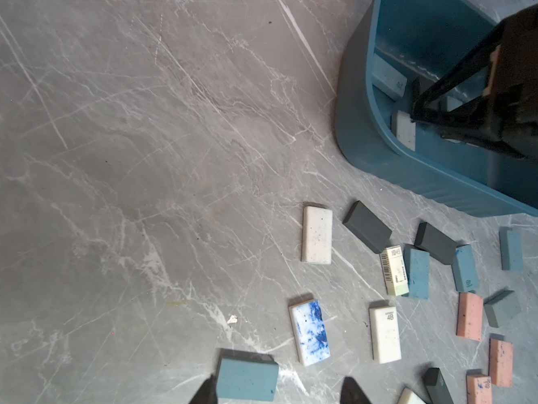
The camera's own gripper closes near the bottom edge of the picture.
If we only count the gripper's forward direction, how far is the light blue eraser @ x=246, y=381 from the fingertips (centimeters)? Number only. 6.9
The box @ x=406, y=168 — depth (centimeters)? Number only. 22.1
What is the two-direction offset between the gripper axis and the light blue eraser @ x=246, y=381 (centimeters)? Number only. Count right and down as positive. (-2.5, 8.6)
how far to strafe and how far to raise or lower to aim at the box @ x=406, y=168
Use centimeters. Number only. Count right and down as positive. (10.2, -3.6)
